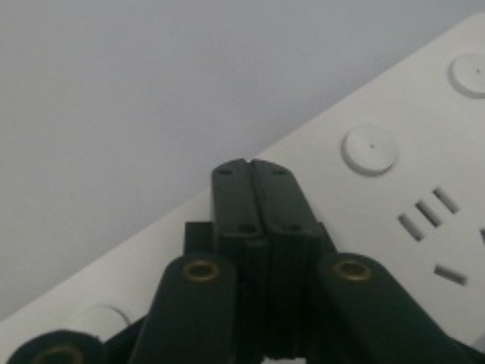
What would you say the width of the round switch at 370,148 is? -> 1.5 cm
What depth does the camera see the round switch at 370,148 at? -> 12.1 cm
